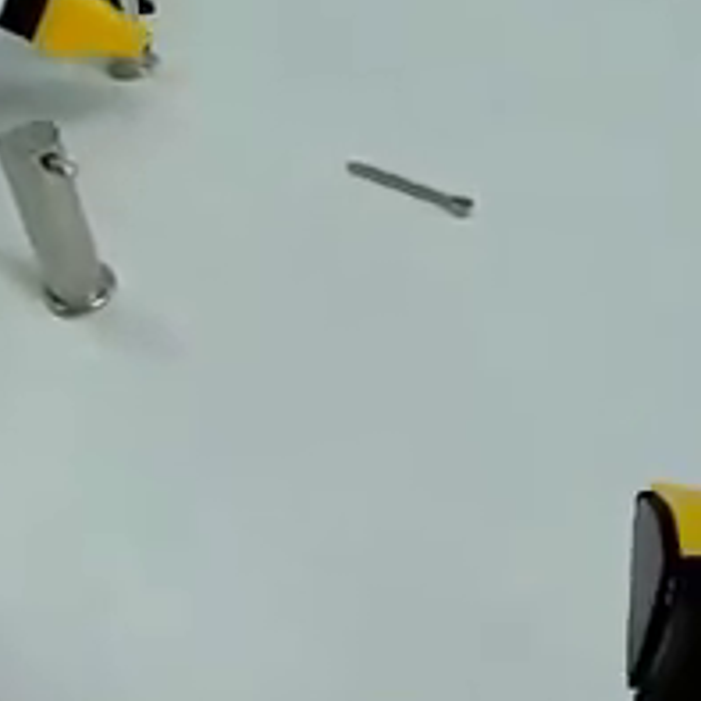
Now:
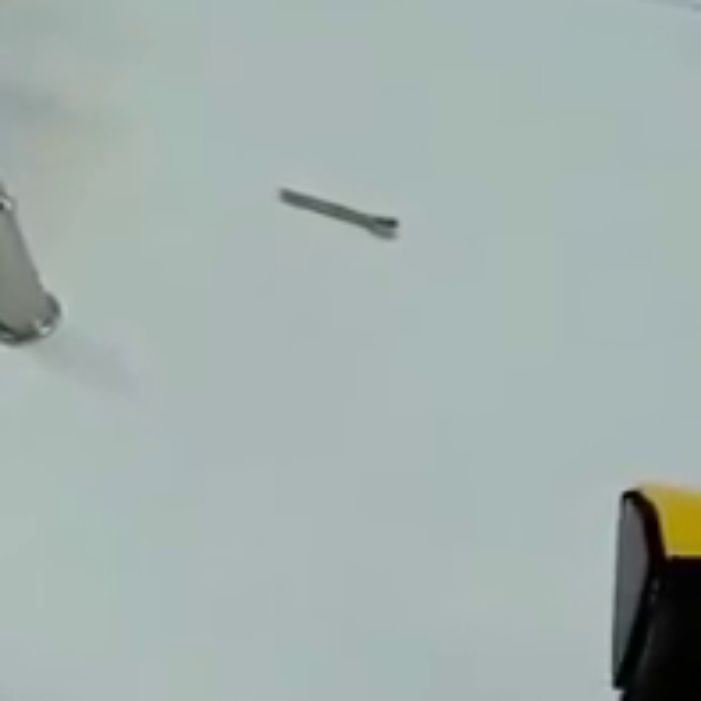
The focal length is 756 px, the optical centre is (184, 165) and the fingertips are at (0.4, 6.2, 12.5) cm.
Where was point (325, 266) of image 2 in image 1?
[384, 243]
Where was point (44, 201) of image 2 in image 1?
[102, 165]
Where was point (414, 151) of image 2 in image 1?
[474, 123]
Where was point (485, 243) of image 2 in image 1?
[550, 228]
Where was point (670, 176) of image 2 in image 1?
out of view
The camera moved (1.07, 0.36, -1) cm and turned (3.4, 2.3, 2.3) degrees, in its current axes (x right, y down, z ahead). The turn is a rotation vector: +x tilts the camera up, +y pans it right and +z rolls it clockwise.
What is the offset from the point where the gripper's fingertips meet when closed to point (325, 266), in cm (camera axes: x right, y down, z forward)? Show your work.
Match in image 1: (384, 243)
Lens distortion: too large to triangulate
Depth ≈ 26.5 cm
Right of the camera ≈ 5.1 cm
Down from the camera ≈ 3.6 cm
From the fingertips = (right, down, depth) - fingertips = (5.1, 3.6, 26.5) - (0.4, 6.2, 12.5) = (4.7, -2.6, 14.0) cm
Between the fingers? no
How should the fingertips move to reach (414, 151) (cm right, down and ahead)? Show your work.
Match in image 1: (474, 123)
Lens distortion: too large to triangulate
Depth ≈ 31.3 cm
Right of the camera ≈ 9.9 cm
Down from the camera ≈ -0.6 cm
From the fingertips = (right, down, depth) - fingertips = (9.9, -0.6, 31.3) - (0.4, 6.2, 12.5) = (9.5, -6.8, 18.8) cm
Between the fingers? no
